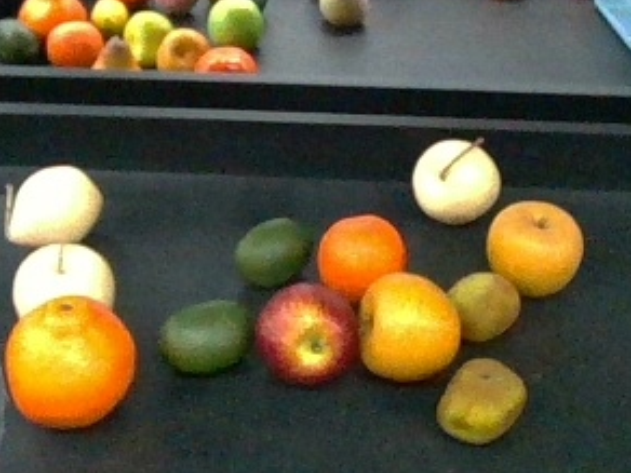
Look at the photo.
will need to grip the red apple at pixel (x=307, y=322), how wide is it

roughly 82 millimetres

